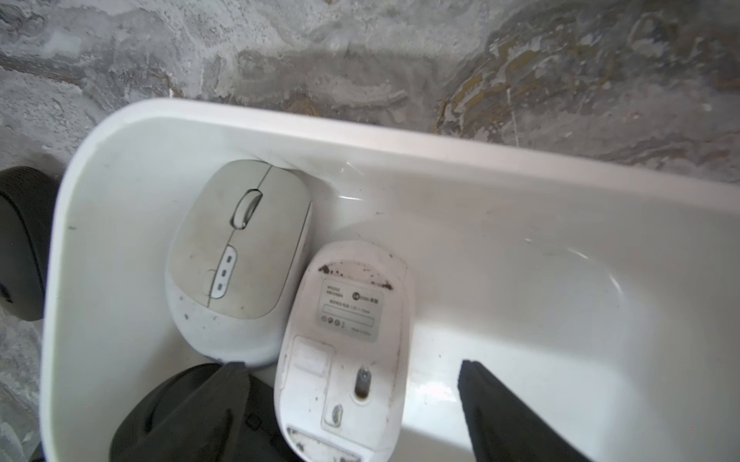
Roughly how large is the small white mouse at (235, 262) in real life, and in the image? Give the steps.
Real size ≈ 9.2 cm
Edges: (207, 356), (266, 163)
Size in pixels = √((266 - 207)² + (356 - 163)²) = 202 px
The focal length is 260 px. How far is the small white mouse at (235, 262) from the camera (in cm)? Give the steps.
Distance from the camera = focal length · real size / size in pixels = 260 · 9.2 / 202 = 11.8 cm
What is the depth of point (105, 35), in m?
0.174
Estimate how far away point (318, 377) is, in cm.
10.9
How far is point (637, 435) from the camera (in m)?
0.117
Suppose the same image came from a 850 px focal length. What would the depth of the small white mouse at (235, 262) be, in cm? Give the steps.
Distance from the camera = focal length · real size / size in pixels = 850 · 9.2 / 202 = 38.7 cm
